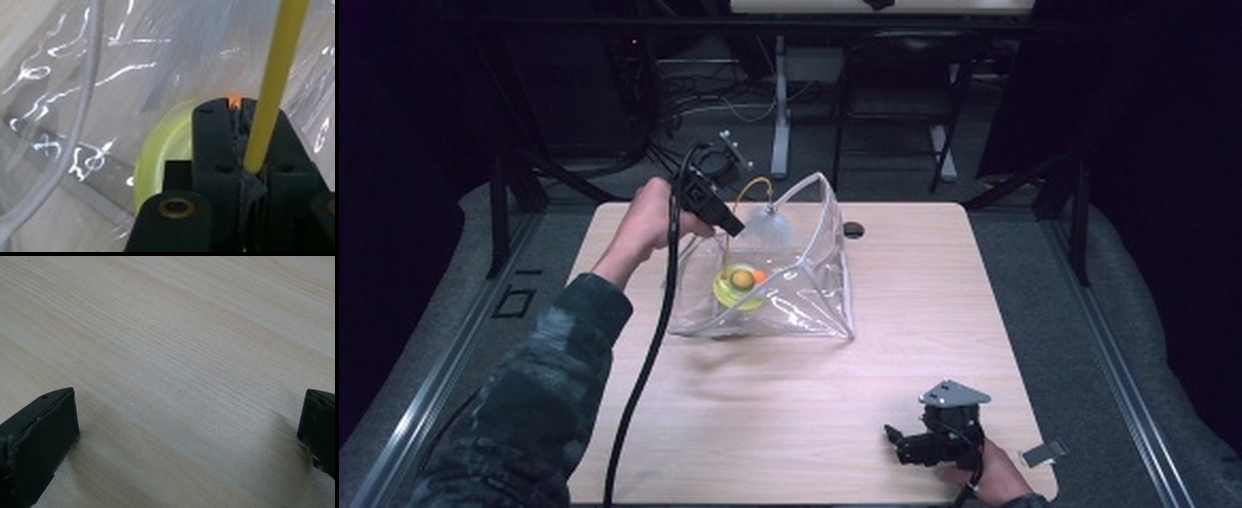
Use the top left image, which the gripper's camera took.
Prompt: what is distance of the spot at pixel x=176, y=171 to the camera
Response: 10.4 cm

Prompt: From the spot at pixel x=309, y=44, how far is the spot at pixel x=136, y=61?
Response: 12.8 cm

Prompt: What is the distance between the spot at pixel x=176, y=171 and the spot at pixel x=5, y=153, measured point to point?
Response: 25.9 cm

